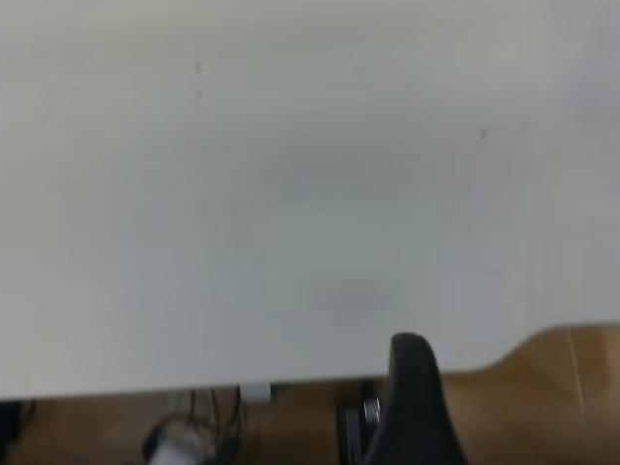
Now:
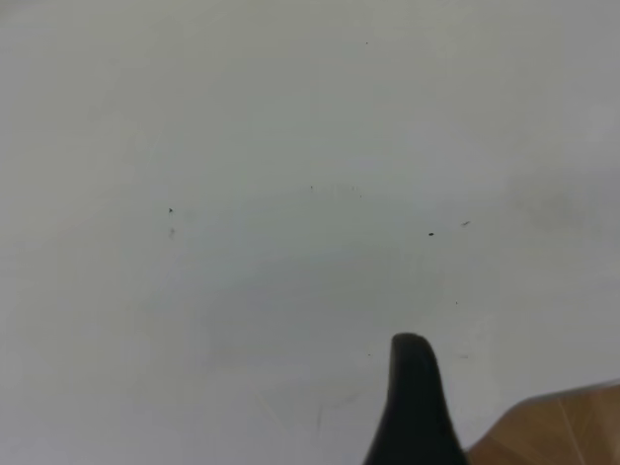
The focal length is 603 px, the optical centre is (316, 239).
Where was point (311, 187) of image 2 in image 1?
[359, 65]
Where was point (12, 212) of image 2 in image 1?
[29, 53]
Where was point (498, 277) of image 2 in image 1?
[549, 195]
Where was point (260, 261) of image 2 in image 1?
[294, 144]
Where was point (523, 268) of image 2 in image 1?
[579, 187]
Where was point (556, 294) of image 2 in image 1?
[608, 221]
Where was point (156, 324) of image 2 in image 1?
[179, 198]
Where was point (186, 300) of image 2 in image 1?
[211, 177]
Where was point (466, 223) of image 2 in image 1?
[525, 130]
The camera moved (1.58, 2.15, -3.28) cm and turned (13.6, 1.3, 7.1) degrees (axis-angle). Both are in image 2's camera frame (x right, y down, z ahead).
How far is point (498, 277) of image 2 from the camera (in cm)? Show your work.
Match in image 1: (549, 195)
Lens distortion: small
Without the rotation = (549, 195) rotated by (-13.6, -1.3, -7.1) degrees = (536, 311)
Parallax in x = 536 − 498 = 38 px
Pixels from centre = 536 − 316 = 220 px
Depth = (focal length × move right − pixels from centre × move ahead) / parallax = (603 × 1.58 − 220 × (-3.28)) / 38 = (952.74 − (-721.6)) / 38 = 1674.34 / 38 = 44.1 cm
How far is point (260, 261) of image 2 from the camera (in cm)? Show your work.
Match in image 1: (294, 144)
Lens distortion: small
Without the rotation = (294, 144) rotated by (-13.6, -1.3, -7.1) degrees = (278, 292)
Parallax in y = 292 − 261 = 31 px
Pixels from centre = 292 − 239 = 53 px
Depth = (focal length × move down − pixels from centre × move ahead) / parallax = (603 × 2.15 − 53 × (-3.28)) / 31 = (1296.45 − (-173.84)) / 31 = 1470.29 / 31 = 47.4 cm
